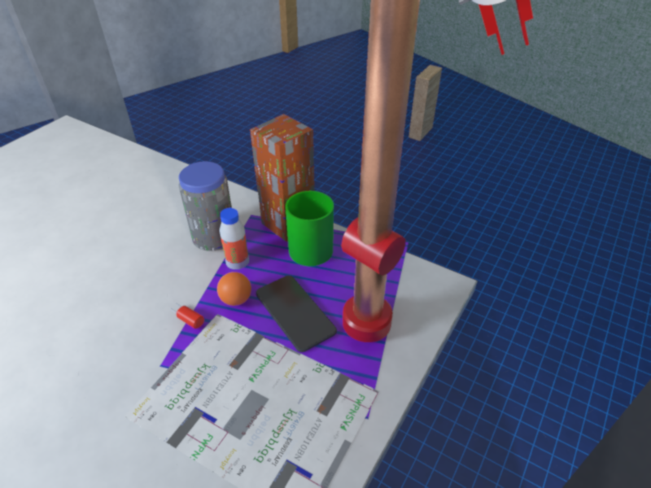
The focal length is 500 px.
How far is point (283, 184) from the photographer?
2.853 ft

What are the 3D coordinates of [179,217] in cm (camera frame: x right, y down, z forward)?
(-30.0, -5.4, 101.8)

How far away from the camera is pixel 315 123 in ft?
9.484

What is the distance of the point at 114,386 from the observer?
2.409ft

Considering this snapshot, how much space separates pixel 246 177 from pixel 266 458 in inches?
77.47

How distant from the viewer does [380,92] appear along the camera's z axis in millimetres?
518

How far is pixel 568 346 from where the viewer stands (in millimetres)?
1745

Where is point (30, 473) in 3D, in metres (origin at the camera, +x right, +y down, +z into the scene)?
(-0.382, 0.298, 0.642)

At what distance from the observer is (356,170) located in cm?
254.0

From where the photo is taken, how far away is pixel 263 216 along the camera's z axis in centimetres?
98.1

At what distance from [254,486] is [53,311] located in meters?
0.468

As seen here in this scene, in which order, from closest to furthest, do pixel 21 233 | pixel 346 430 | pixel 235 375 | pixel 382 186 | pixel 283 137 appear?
pixel 382 186, pixel 346 430, pixel 235 375, pixel 283 137, pixel 21 233

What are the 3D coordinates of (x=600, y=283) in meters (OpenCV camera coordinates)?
(1.091, 0.156, 1.964)

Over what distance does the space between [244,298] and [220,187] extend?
200 mm

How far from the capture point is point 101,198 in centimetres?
106.7

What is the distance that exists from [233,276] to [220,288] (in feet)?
0.092

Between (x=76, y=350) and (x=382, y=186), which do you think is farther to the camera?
(x=76, y=350)

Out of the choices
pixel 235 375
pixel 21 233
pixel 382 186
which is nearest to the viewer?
pixel 382 186

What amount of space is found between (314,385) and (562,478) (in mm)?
1077

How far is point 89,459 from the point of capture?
65.5 cm

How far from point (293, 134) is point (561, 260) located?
161.8 centimetres
